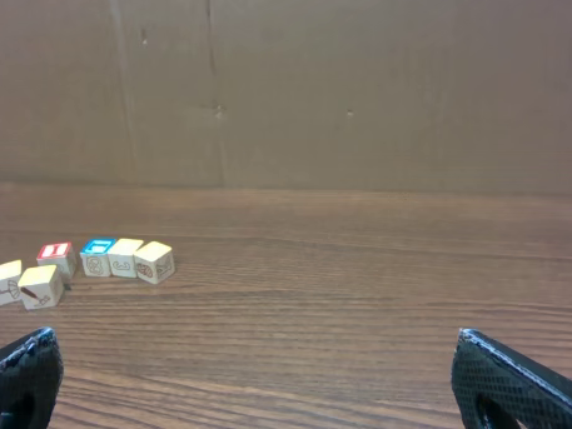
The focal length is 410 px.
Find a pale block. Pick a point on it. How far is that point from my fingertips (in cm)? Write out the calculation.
Where the fingertips would meet: pixel (253, 351), depth ≈ 9.5 cm
Pale block: pixel (3, 273), depth ≈ 40.6 cm
Ahead = object depth - fingertip depth = 40.6 - 9.5 = 31.1 cm
Right of the fingertips ≈ -25.3 cm
Down from the fingertips ≈ 3.7 cm
Straight-line distance = √(ahead² + right² + down²) = √(31.1² + (-25.3)² + 3.7²) = 40.3 cm
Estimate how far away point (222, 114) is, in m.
0.606
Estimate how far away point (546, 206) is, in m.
0.537
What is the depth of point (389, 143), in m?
0.578
